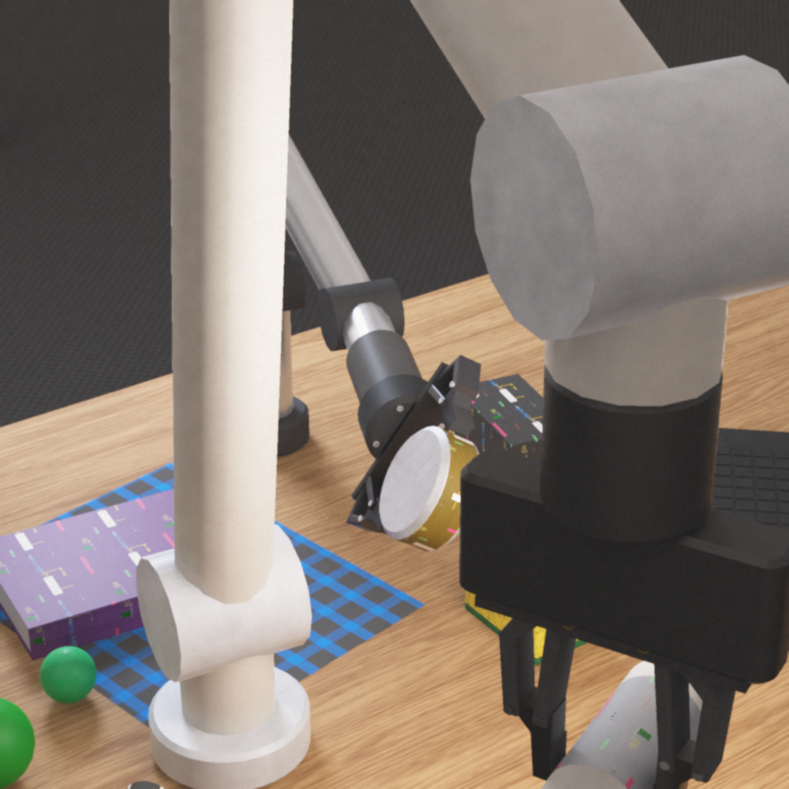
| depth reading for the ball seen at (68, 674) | 1.4 m. |
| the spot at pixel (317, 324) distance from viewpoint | 3.6 m. |
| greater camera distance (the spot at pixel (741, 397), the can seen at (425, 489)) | The spot at pixel (741, 397). |
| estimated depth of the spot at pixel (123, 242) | 3.9 m. |
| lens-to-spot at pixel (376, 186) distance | 4.2 m. |
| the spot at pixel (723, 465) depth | 1.7 m. |
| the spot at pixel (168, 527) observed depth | 1.5 m. |
